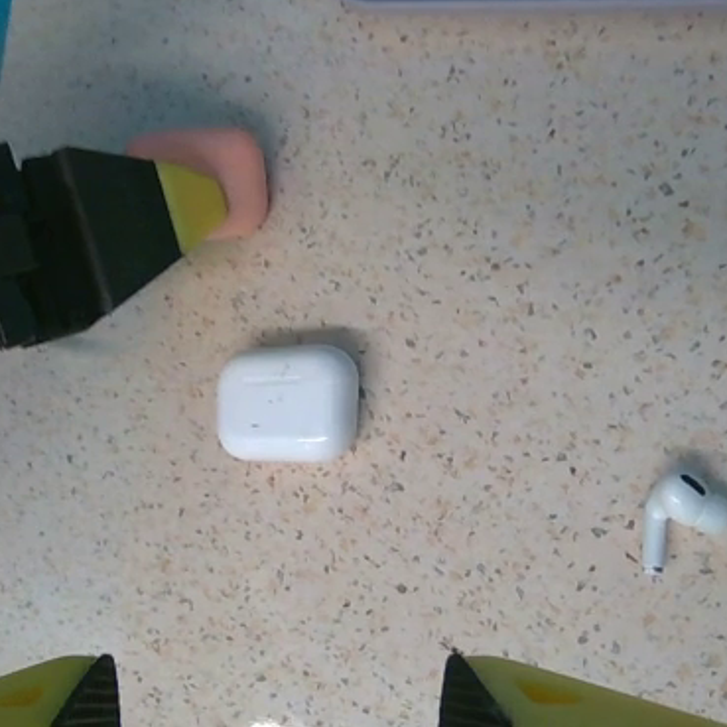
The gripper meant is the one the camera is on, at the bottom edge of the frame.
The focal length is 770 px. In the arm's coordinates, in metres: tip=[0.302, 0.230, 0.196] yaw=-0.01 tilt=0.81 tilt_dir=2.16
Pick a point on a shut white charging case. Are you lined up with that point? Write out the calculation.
Shut white charging case: pixel (288, 402)
Where the gripper would land if lowered vertically: (571, 602)
Error right in the picture ≈ -0.091 m
Error up in the picture ≈ 0.071 m
Picture right, in the arm's axes = (cos(yaw), sin(yaw)) = (cos(-0.01), sin(-0.01)) = (1.000, -0.010)
Picture up, in the arm's axes = (-sin(yaw), cos(yaw)) = (0.010, 1.000)
Move = error right × picture right + error up × picture up = -0.091 × (1.000, -0.010) + 0.071 × (0.010, 1.000) = (-0.090, 0.072) m
Target = tip + move = (0.302, 0.230) + (-0.090, 0.072) = (0.212, 0.302) m
Length of the move = √((-0.090)² + 0.072²) = 0.115 m
Lined up (within 0.02 m)? 0.115 ≥ 0.02, so no
